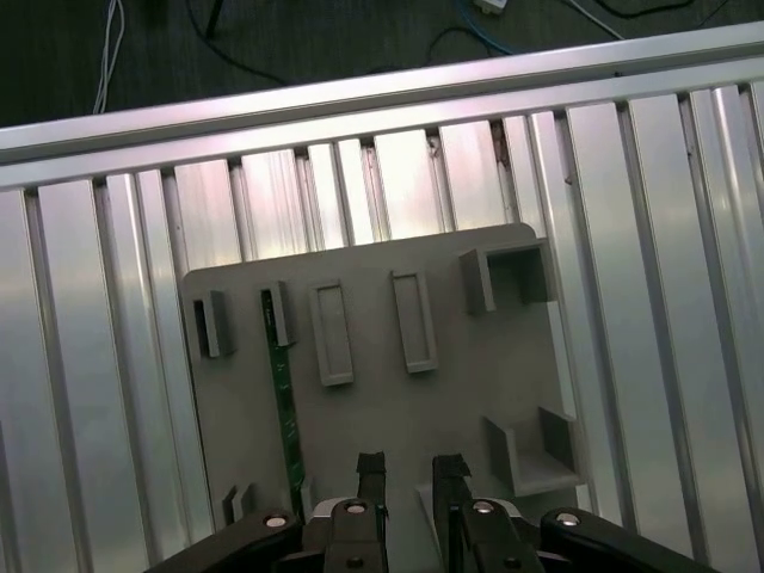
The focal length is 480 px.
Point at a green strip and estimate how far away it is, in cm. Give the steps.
Pixel: (277, 352)
Endpoints: (269, 292), (301, 519)
Apparent size = sqrt((301 - 269)**2 + (519 - 292)**2) = 229 px
Actual size ~ 11.9 cm
Depth = focal length * actual size / apparent size = 480 * 11.9 / 229 = 24.9 cm
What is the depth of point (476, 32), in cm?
113.2
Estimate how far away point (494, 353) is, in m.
0.27
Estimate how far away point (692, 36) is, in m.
0.29
